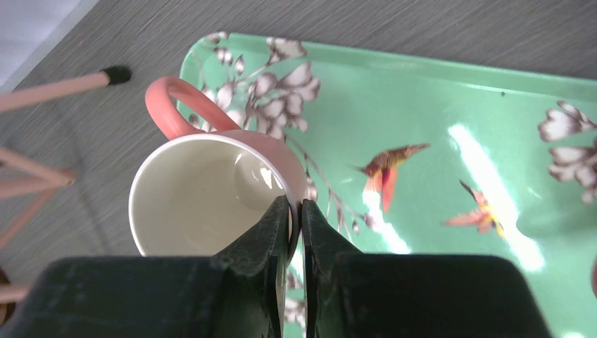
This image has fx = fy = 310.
Operator: Roughly how far is the point at (241, 35) from the point at (18, 178) in the actual scene?
1. 19.7 in 2. 35.4 in 3. 11.0 in
Robot: 3.
Operator: Roughly how far is the point at (302, 82) from the point at (111, 57) in the actual scene?
1. 9.1 in 2. 5.9 in
Robot: 1.
Operator: Roughly how far is the point at (341, 124) from the point at (450, 219) in the actual scene?
1. 3.3 in 2. 7.0 in 3. 4.8 in 4. 10.3 in
Robot: 3.
Operator: depth from camera for the point at (341, 124)
1. 3.4 in 2. 6.0 in 3. 1.9 in 4. 10.6 in
Robot: 4.
Operator: Judge whether the point at (241, 35) lies more than 24 in away from the camera.
1. No 2. Yes
Robot: 1.
Operator: please estimate depth for the point at (111, 57)
1. 13.5 in 2. 2.9 in 3. 6.3 in
Robot: 1.
